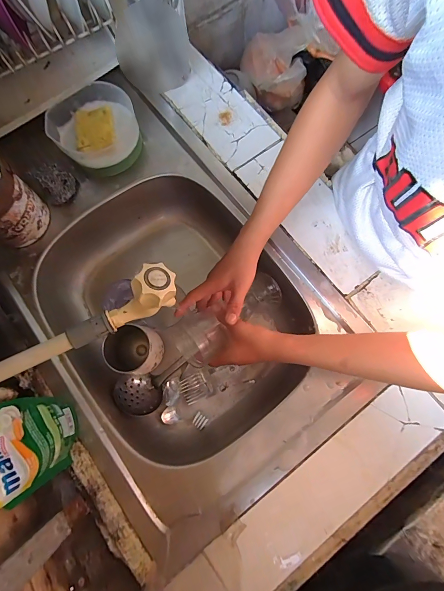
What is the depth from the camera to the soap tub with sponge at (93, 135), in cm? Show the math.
Edge pixels: (74, 93), (122, 172)
Actual size parallel to the image plane ~ 16.9 cm
Size in the image = sqrt((122 - 74)**2 + (172 - 93)**2) = 92 px
Focal length ~ 300 px
Depth = focal length * actual size / size in the image = 300 * 16.9 / 92 = 55.1 cm
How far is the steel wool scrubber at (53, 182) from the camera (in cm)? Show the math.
Edge pixels: (43, 164), (71, 202)
Actual size parallel to the image plane ~ 8.4 cm
Size in the image = sqrt((71 - 43)**2 + (202 - 164)**2) = 47 px
Depth = focal length * actual size / size in the image = 300 * 8.4 / 47 = 53.6 cm
